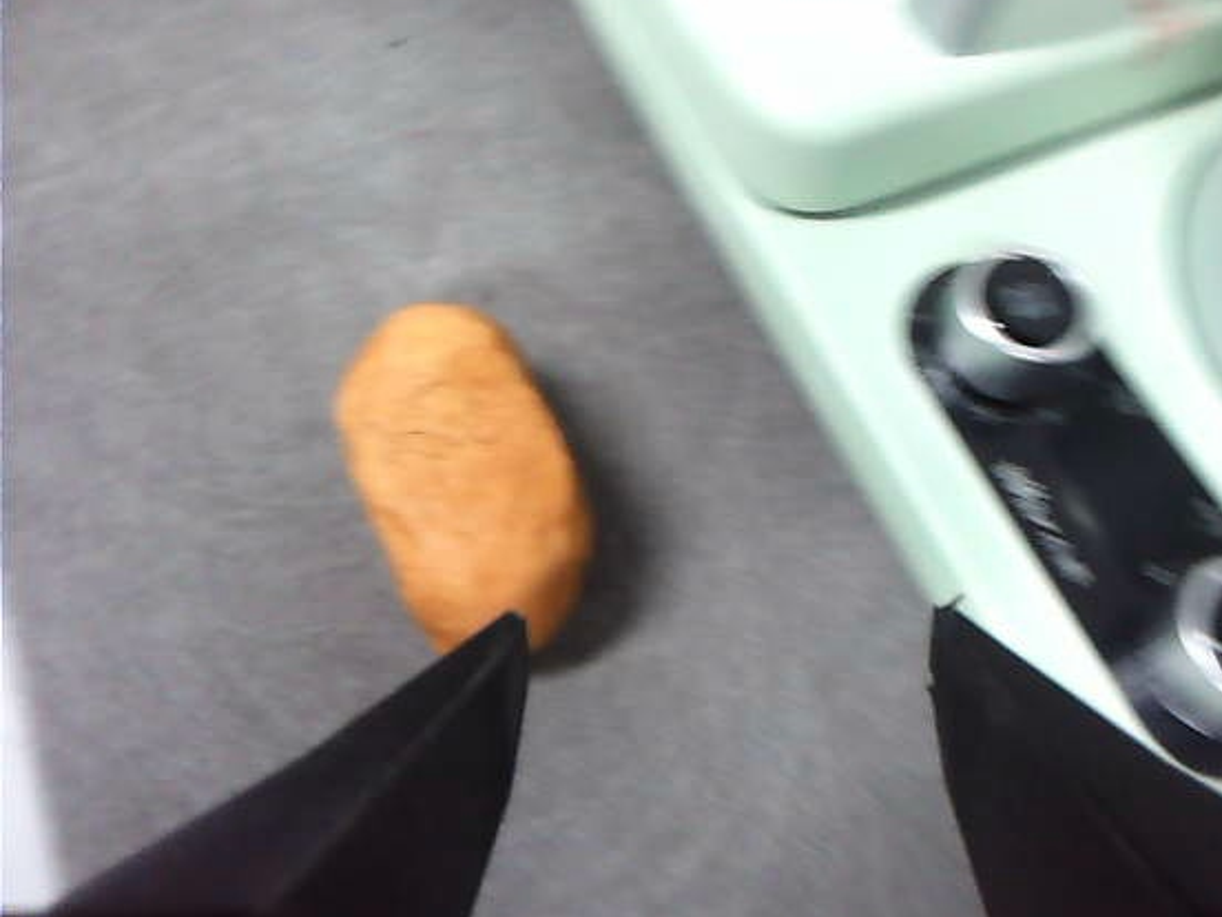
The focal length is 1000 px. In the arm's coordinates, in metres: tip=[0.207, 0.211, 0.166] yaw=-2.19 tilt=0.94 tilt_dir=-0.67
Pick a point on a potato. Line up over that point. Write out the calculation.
Potato: at (461, 472)
Where the gripper would land: (676, 839)
Error right in the picture ≈ -0.055 m
Error up in the picture ≈ 0.071 m
Picture right, in the arm's axes = (cos(yaw), sin(yaw)) = (cos(-2.19), sin(-2.19)) = (-0.580, -0.814)
Picture up, in the arm's axes = (-sin(yaw), cos(yaw)) = (0.814, -0.580)
Move = error right × picture right + error up × picture up = -0.055 × (-0.580, -0.814) + 0.071 × (0.814, -0.580) = (0.090, 0.004) m
New position = tip + move = (0.207, 0.211) + (0.090, 0.004) = (0.297, 0.215) m
Distance to move = √(0.090² + 0.004²) = 0.090 m
Already lined up (within 0.02 m)? 0.090 ≥ 0.02, so no
